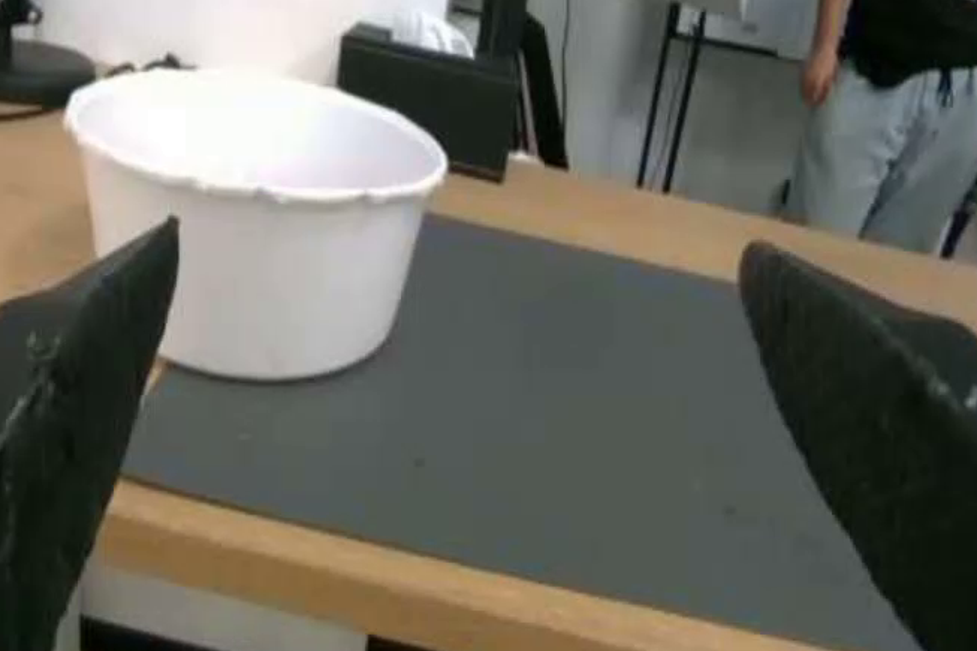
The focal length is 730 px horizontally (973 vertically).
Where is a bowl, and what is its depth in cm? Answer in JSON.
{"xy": [259, 211], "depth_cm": 35.6}
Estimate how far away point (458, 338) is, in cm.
48.8
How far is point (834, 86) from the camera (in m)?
2.02
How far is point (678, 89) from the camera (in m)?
2.94
